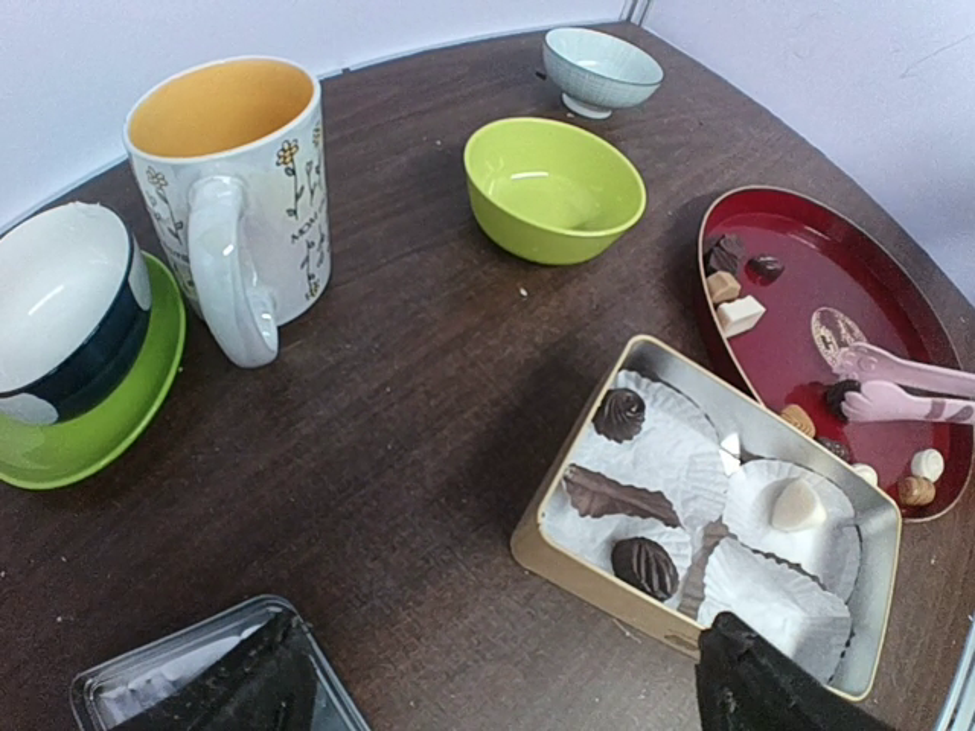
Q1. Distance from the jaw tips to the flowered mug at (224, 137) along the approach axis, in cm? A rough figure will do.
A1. 17 centimetres

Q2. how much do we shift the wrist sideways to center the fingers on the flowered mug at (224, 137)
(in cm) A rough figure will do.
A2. 14 centimetres to the left

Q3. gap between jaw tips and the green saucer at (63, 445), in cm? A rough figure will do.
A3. 25 centimetres

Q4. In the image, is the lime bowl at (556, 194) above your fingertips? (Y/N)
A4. Y

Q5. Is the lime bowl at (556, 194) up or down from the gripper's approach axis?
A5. up

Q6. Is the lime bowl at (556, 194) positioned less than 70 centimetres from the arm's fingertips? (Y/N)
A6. Y

